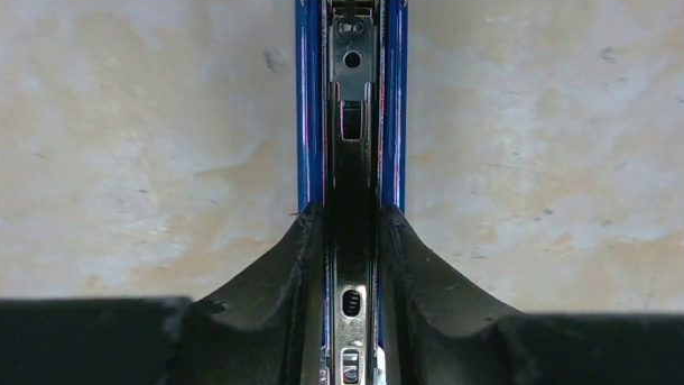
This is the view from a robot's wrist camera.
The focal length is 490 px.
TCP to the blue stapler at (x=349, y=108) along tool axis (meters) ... 0.006
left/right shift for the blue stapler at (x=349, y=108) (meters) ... left 0.001
